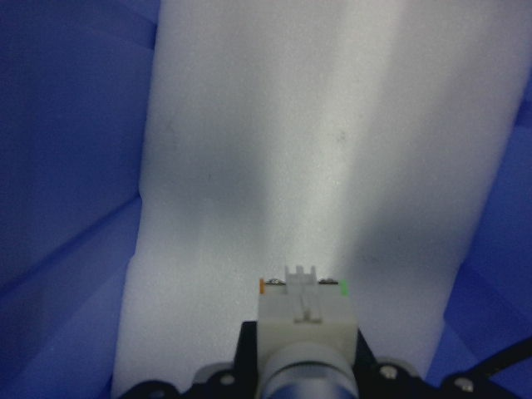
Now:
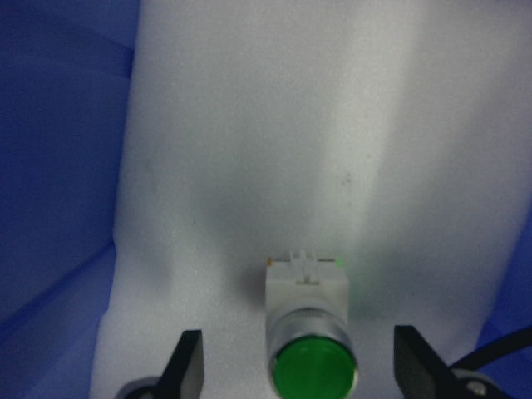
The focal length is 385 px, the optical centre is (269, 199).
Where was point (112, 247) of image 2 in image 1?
[138, 198]
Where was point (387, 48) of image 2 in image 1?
[376, 21]
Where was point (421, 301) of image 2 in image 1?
[406, 244]
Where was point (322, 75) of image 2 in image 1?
[319, 45]
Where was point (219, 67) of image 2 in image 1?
[231, 39]
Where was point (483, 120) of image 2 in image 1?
[459, 84]
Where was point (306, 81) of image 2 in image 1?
[306, 50]
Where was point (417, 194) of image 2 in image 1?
[402, 149]
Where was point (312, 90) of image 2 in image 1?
[312, 58]
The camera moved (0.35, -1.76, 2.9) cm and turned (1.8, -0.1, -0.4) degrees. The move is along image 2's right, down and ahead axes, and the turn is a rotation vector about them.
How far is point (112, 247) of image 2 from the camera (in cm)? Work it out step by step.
Match in image 1: (138, 198)
Lens distortion: small
Corrected for the turn = (138, 198) rotated by (-1.8, 0.1, 0.4) degrees = (139, 209)
Disparity in y = 209 - 247 = -38 px
Pixels from centre = 209 - 199 = 10 px
Depth = (focal length * move down - pixels from centre * move ahead) / disparity = (385 * (-1.76) - 10 * 2.9) / (-38) = (-677.6 - 29) / (-38) = -706.6 / (-38) = 18.6 cm
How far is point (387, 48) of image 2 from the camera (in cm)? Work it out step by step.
Match in image 1: (376, 21)
Lens distortion: small
Corrected for the turn = (376, 21) rotated by (-1.8, 0.1, 0.4) degrees = (376, 36)
Disparity in y = 36 - 48 = -12 px
Pixels from centre = 36 - 199 = -163 px
Depth = (focal length * move down - pixels from centre * move ahead) / disparity = (385 * (-1.76) - (-163) * 2.9) / (-12) = (-677.6 - (-472.7)) / (-12) = -204.9 / (-12) = 17.1 cm
